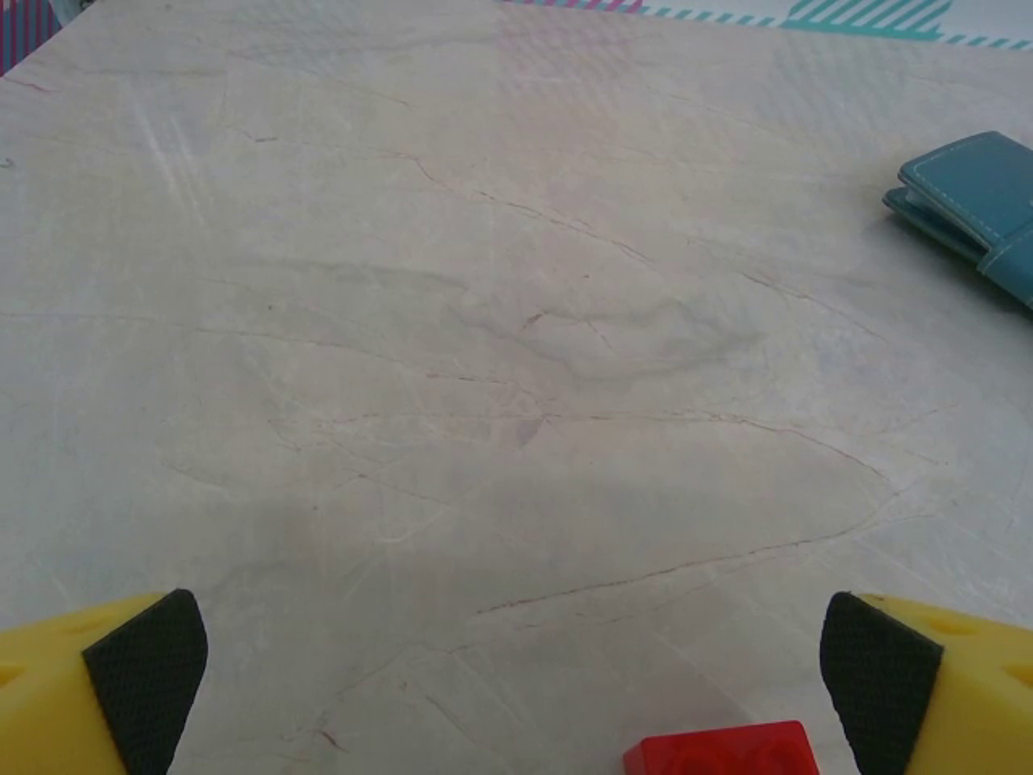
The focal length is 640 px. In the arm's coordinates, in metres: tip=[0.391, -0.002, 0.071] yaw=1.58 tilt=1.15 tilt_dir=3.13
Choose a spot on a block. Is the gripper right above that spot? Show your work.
Block: pixel (762, 749)
Spot straight below the gripper: (497, 717)
Gap right in the image ≈ 0.047 m
Gap up in the image ≈ -0.010 m
Image right, in the arm's axes = (cos(yaw), sin(yaw)) = (cos(1.58), sin(1.58)) = (-0.009, 1.000)
Image up, in the arm's axes = (-sin(yaw), cos(yaw)) = (-1.000, -0.009)
Move = gap right * image right + gap up * image up = 0.047 * (-0.009, 1.000) + (-0.010) * (-1.000, -0.009) = (0.010, 0.047) m
Target = tip + move = (0.391, -0.002) + (0.010, 0.047) = (0.401, 0.045) m
Length of the move = sqrt(0.010^2 + 0.047^2) = 0.048 m
Lined up (within 0.02 m)? 0.048 >= 0.02, so no
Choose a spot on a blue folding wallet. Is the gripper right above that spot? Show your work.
Blue folding wallet: pixel (966, 192)
Spot straight below the gripper: (497, 717)
Gap right in the image ≈ 0.157 m
Gap up in the image ≈ 0.157 m
Image right, in the arm's axes = (cos(yaw), sin(yaw)) = (cos(1.58), sin(1.58)) = (-0.009, 1.000)
Image up, in the arm's axes = (-sin(yaw), cos(yaw)) = (-1.000, -0.009)
Move = gap right * image right + gap up * image up = 0.157 * (-0.009, 1.000) + 0.157 * (-1.000, -0.009) = (-0.158, 0.156) m
Target = tip + move = (0.391, -0.002) + (-0.158, 0.156) = (0.233, 0.154) m
Length of the move = sqrt((-0.158)^2 + 0.156^2) = 0.222 m
Lined up (within 0.02 m)? 0.222 >= 0.02, so no
